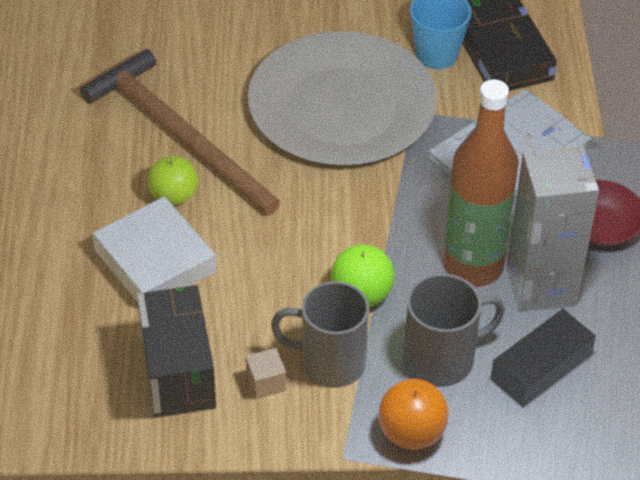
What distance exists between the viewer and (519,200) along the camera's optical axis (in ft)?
6.74

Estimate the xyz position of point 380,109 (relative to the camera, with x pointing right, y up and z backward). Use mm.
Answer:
(81, 174, -2339)

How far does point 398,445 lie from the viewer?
1969 mm

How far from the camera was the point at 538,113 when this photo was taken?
91.68 inches

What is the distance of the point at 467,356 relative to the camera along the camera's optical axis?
79.71 inches

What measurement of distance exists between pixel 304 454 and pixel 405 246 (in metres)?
0.33

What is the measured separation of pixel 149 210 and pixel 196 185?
0.07m

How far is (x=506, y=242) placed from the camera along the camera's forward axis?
2.12 meters

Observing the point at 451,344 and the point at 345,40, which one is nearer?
the point at 451,344

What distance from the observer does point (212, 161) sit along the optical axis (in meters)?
2.25

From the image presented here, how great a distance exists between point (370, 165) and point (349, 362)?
35.5 cm

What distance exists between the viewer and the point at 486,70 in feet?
7.73

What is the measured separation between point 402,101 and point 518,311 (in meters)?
0.38

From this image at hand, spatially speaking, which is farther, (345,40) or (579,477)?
(345,40)

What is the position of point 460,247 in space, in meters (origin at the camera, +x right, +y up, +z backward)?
(0.168, -0.009, -2.102)

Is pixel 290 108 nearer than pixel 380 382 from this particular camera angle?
No

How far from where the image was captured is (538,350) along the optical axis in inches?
80.16
